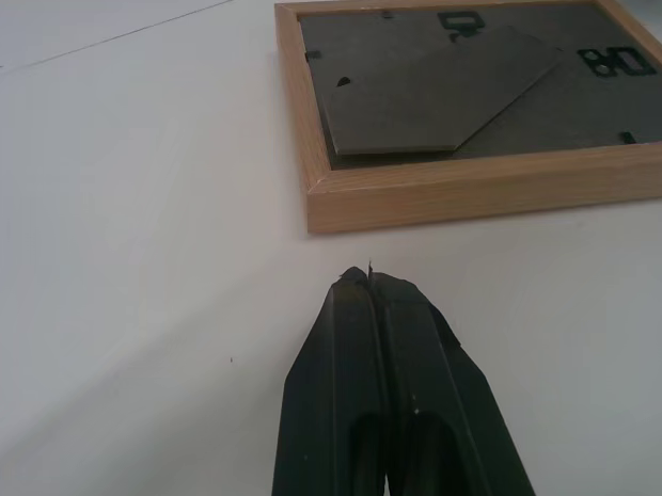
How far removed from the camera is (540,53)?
17.3 cm

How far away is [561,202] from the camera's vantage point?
0.497 ft

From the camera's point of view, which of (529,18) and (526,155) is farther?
(529,18)

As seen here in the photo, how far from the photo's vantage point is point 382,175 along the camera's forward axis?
0.133 metres

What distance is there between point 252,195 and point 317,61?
0.205 ft

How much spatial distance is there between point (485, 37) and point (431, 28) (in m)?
0.025

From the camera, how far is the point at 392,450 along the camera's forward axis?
0.060 metres

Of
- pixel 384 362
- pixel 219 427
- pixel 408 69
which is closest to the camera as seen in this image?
pixel 384 362

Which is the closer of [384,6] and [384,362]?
[384,362]

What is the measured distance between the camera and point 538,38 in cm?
18.0

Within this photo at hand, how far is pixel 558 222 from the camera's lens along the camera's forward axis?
15.5cm

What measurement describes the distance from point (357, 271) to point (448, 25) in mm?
144

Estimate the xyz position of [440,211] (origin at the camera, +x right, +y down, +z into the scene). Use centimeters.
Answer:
(3.8, -1.3, 14.5)

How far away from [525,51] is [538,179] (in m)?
0.068

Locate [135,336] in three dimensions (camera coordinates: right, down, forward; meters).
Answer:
(-0.060, 0.027, 0.128)

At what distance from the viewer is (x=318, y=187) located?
13.0 cm

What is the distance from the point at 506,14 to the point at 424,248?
0.439 feet

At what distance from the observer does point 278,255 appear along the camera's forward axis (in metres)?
0.148

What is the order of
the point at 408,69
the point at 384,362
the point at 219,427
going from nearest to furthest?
the point at 384,362
the point at 219,427
the point at 408,69

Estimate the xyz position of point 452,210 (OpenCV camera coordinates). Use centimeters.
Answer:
(4.2, -1.3, 14.6)

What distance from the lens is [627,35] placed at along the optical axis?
189mm

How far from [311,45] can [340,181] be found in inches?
3.30
